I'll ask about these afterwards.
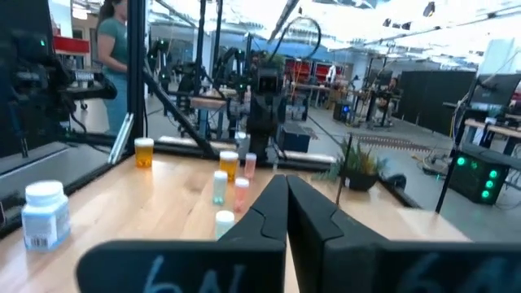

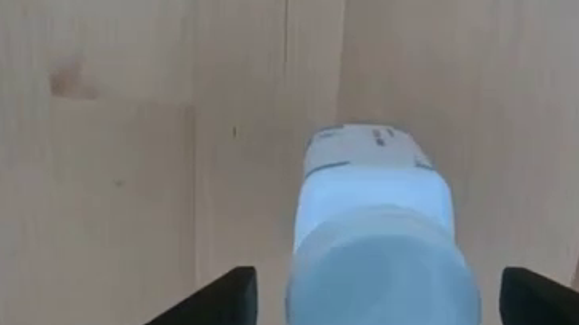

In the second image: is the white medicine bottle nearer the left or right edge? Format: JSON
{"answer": "right"}
